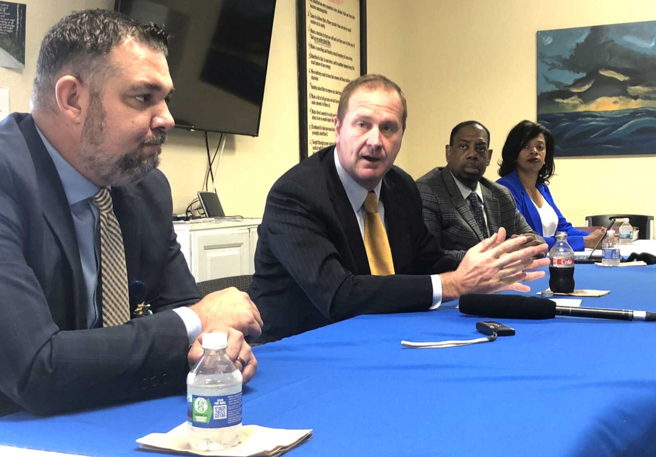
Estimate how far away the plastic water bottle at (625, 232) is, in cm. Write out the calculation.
Opposite edges: (625, 217), (626, 243)
Physical size ~ 15.5 cm
Size in the image = sqrt((626 - 625)**2 + (243 - 217)**2) = 26 px
Focal length ~ 700 px
Depth = focal length * physical size / size in the image = 700 * 15.5 / 26 = 417.3 cm
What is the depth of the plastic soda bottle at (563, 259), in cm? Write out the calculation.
Opposite edges: (561, 231), (561, 293)
Physical size ~ 19.2 cm
Size in the image = 293 - 231 = 62 px
Depth = focal length * physical size / size in the image = 700 * 19.2 / 62 = 216.8 cm
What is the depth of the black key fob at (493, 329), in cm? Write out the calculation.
Opposite edges: (475, 327), (515, 330)
Physical size ~ 8.8 cm
Size in the image = sqrt((515 - 475)**2 + (330 - 327)**2) = 40 px
Depth = focal length * physical size / size in the image = 700 * 8.8 / 40 = 154.0 cm
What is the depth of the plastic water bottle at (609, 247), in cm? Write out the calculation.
Opposite edges: (610, 229), (611, 266)
Physical size ~ 16.1 cm
Size in the image = sqrt((611 - 610)**2 + (266 - 229)**2) = 37 px
Depth = focal length * physical size / size in the image = 700 * 16.1 / 37 = 304.6 cm
